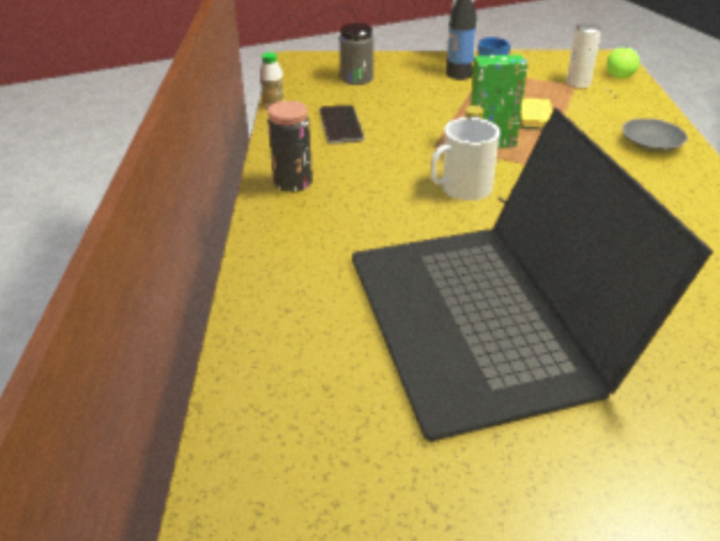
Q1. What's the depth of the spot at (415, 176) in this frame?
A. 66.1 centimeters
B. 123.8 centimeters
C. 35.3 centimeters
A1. B.

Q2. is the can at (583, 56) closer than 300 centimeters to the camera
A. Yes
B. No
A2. A.

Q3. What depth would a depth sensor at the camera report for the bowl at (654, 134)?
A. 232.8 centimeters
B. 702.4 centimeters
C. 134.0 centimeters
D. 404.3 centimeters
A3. C.

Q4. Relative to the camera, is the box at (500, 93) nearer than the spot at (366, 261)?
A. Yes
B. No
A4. B.

